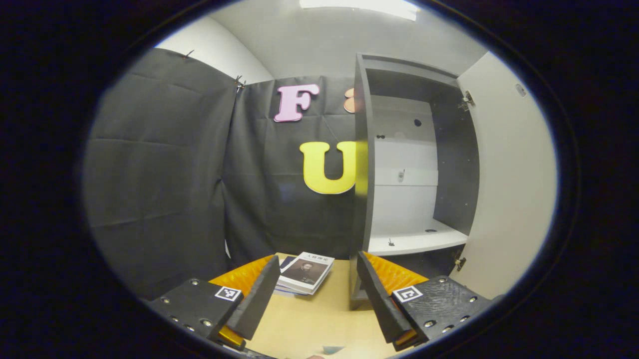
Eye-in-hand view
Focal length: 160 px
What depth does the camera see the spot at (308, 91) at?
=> About 34.0in
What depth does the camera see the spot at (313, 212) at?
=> About 33.0in
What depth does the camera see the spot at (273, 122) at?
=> About 35.1in
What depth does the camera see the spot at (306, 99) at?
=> About 34.3in
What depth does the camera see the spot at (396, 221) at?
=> About 21.9in
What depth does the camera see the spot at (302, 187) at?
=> About 33.4in
